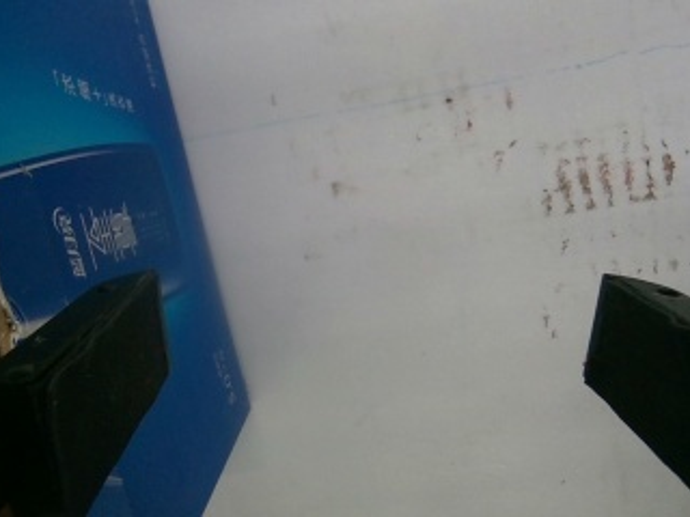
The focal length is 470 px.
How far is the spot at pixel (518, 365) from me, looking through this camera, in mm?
282
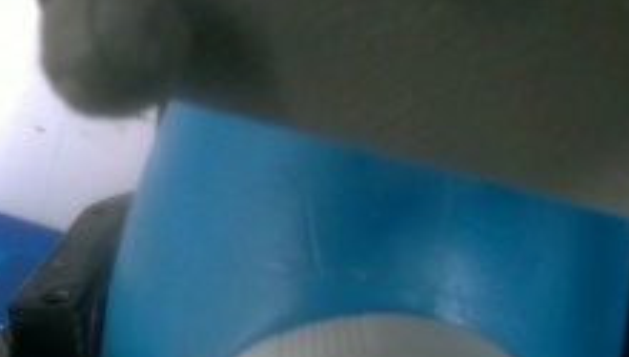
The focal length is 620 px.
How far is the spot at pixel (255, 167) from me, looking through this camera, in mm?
67
